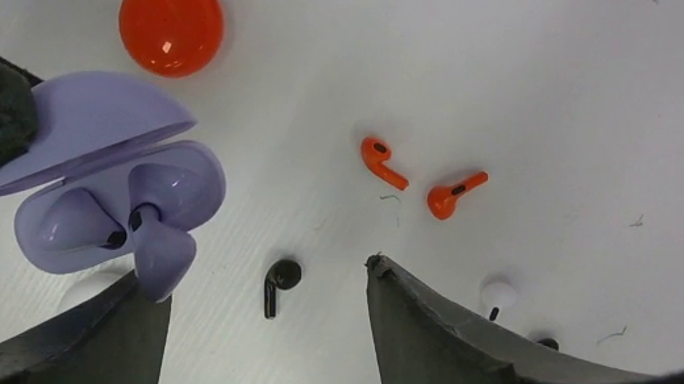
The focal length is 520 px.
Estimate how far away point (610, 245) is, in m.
0.26
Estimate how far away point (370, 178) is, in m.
0.26
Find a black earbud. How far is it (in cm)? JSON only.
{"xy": [284, 272], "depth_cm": 25.7}
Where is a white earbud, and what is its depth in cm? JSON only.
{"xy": [499, 295], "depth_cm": 25.8}
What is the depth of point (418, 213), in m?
0.26
